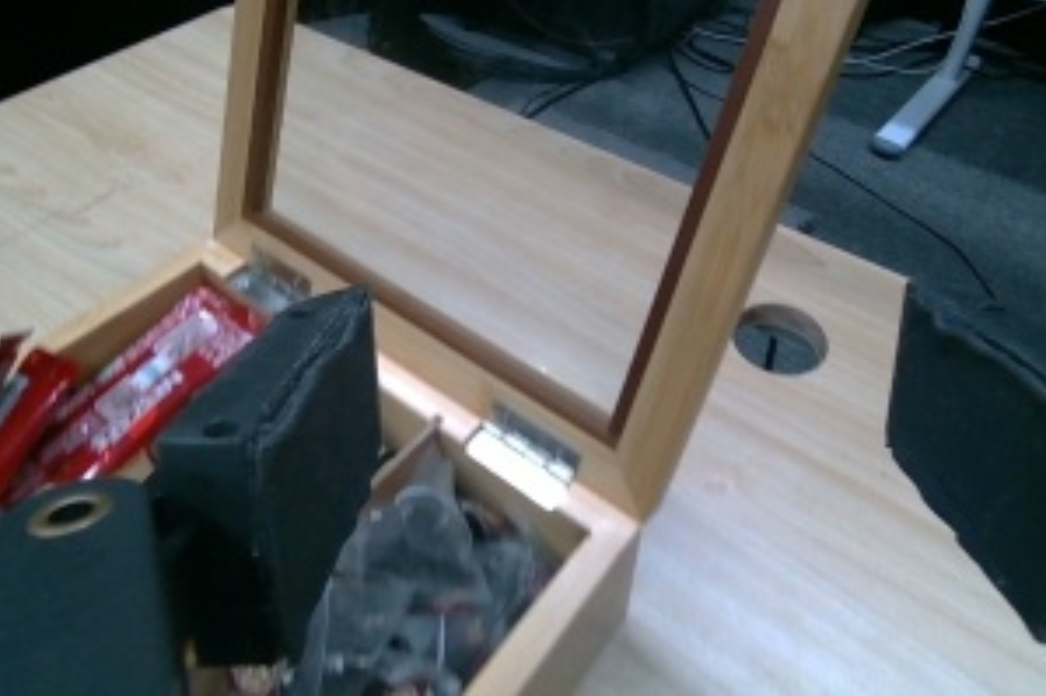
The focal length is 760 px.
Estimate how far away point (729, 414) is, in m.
0.36
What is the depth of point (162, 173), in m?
0.49
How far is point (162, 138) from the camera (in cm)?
51.7
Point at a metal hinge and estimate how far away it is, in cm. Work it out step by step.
Pixel: (536, 463)
Opposite edges: (485, 428), (568, 486)
Size in pixels = √((568 − 485)² + (486 − 428)²) = 101 px
True size ≈ 3.6 cm
Depth = focal length × true size / size in pixels = 760 × 3.6 / 101 = 27.1 cm
